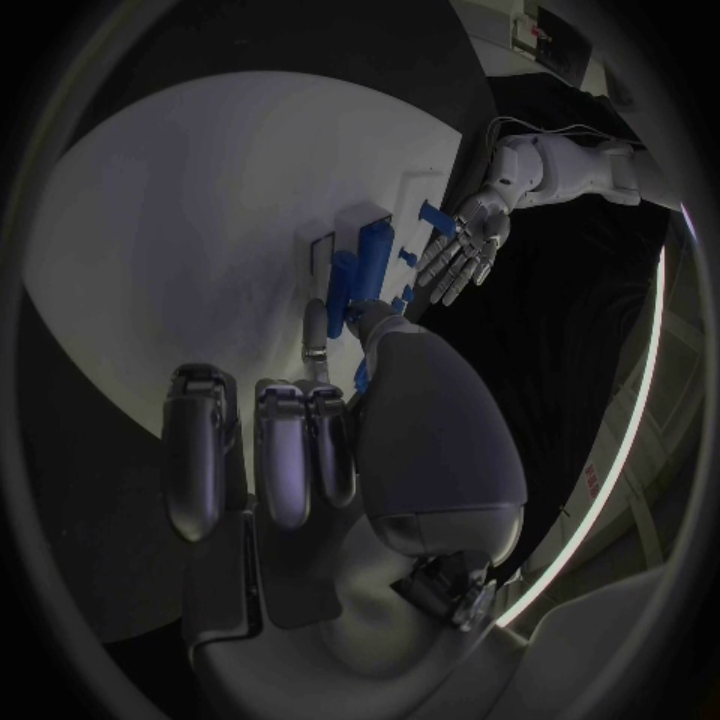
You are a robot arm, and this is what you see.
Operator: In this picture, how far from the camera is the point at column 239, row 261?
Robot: Somewhere near 0.091 m.
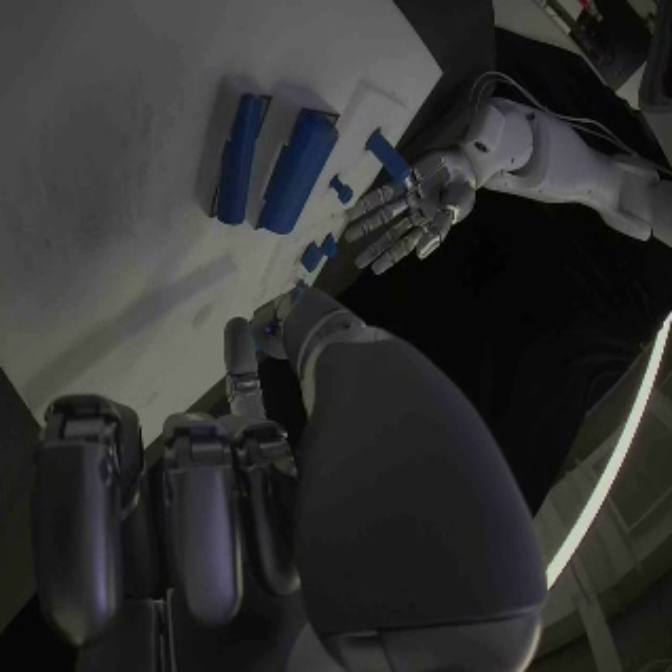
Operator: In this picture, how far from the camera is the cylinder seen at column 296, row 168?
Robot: Somewhere near 0.159 m.
